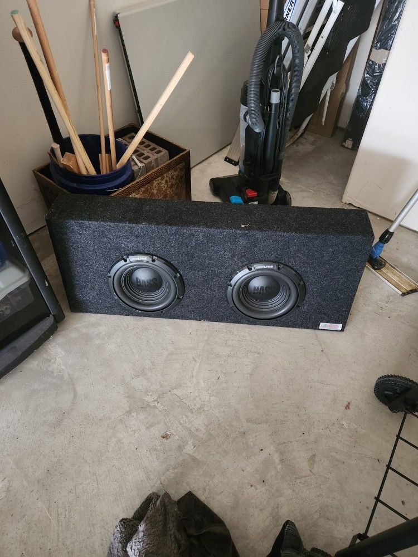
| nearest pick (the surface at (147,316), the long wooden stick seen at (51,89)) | The long wooden stick seen at (51,89). |
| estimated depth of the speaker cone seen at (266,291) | 7 feet. |
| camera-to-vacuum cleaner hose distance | 7 feet. |
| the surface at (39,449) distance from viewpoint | 7 feet. |
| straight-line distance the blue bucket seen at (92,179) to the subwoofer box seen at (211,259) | 2 feet. |
